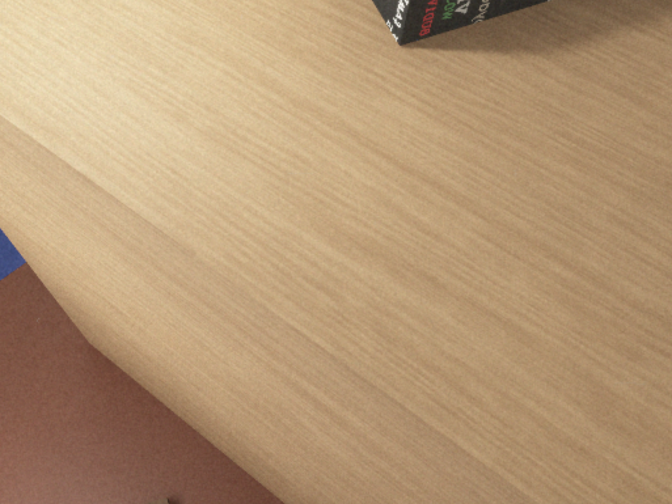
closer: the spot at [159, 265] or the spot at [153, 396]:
the spot at [159, 265]
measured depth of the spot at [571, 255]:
24 cm
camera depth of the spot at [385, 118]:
26 cm
